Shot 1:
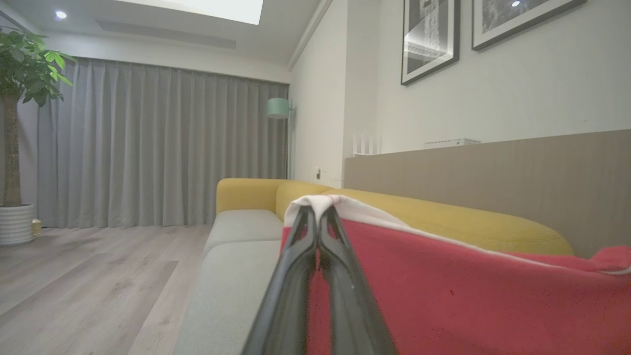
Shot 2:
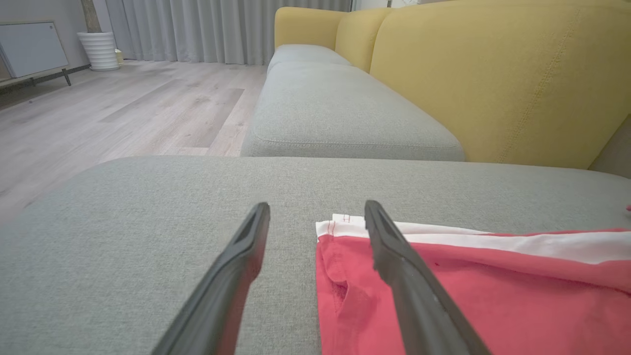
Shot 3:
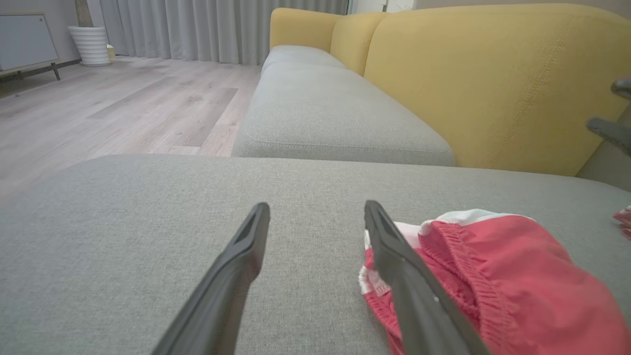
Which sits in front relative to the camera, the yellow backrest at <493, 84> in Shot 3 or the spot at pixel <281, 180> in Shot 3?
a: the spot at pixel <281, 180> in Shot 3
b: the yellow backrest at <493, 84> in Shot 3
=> a
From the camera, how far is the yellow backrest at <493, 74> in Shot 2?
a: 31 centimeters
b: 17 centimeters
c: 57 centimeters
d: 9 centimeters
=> c
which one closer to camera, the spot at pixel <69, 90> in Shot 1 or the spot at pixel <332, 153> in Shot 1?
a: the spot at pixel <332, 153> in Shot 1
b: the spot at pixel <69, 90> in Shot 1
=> a
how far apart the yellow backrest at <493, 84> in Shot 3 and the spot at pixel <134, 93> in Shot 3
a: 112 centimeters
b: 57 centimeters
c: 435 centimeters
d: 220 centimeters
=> d
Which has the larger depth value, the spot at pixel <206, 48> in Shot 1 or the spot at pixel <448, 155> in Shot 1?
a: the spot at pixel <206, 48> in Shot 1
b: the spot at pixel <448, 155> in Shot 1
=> a
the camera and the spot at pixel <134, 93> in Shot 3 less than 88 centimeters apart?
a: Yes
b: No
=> b
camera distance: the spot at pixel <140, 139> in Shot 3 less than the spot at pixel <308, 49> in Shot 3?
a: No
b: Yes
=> b
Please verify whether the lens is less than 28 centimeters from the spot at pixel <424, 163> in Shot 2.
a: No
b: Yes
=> a
